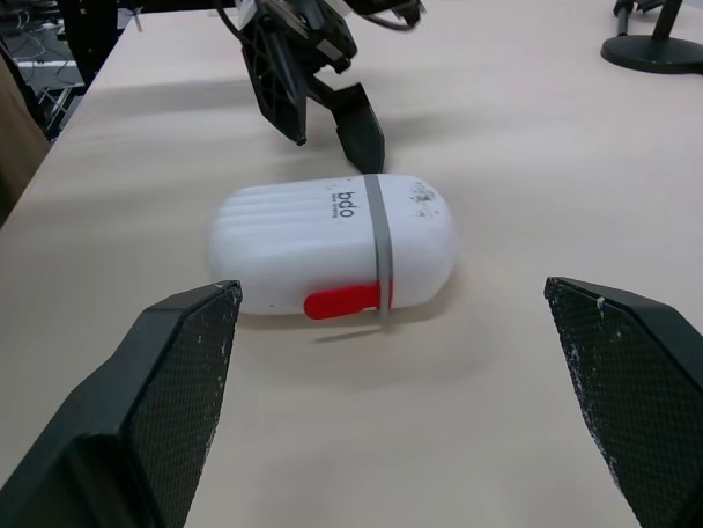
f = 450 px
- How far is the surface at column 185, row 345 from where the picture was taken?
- 7.0 cm
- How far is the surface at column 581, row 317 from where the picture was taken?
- 8.8 cm
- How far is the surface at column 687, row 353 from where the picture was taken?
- 6.4 cm
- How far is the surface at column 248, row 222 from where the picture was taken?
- 17.9 cm
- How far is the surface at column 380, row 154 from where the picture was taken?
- 26.8 cm
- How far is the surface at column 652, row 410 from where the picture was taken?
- 6.7 cm
